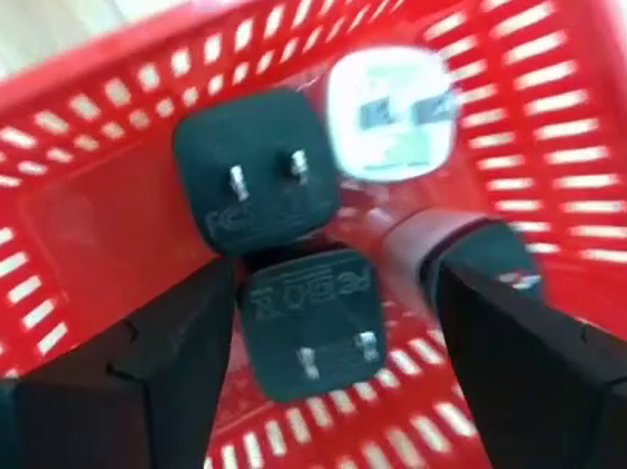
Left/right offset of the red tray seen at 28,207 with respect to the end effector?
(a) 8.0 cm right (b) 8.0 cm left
b

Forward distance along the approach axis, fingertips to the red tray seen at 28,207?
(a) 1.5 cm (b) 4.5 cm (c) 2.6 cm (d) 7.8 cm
c

